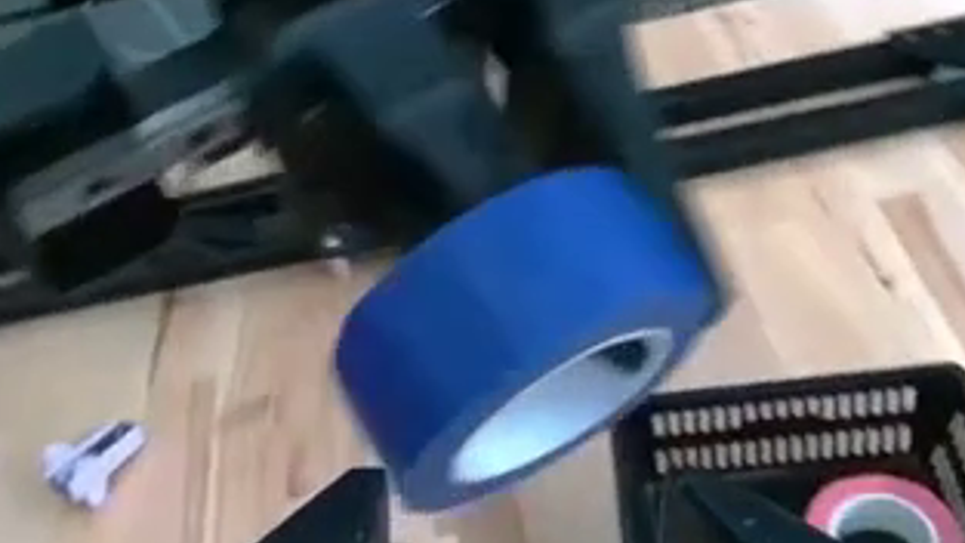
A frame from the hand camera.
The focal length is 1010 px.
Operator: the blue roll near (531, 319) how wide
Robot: Approximately 5.7 centimetres.
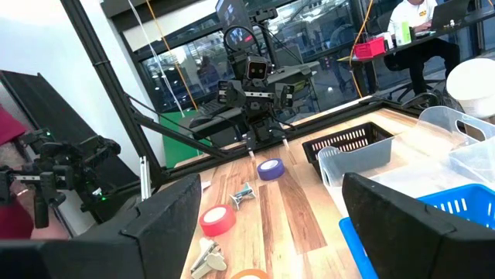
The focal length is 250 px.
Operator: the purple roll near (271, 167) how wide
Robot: Approximately 5.7 centimetres.
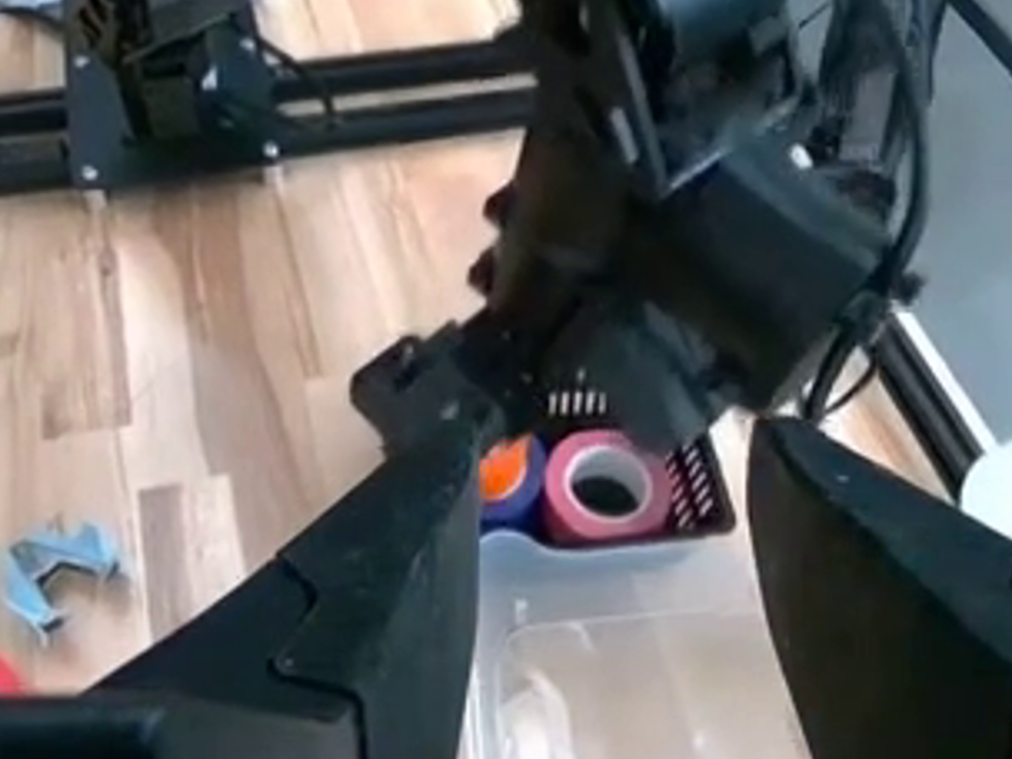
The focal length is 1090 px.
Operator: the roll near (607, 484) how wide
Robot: Approximately 6.2 centimetres.
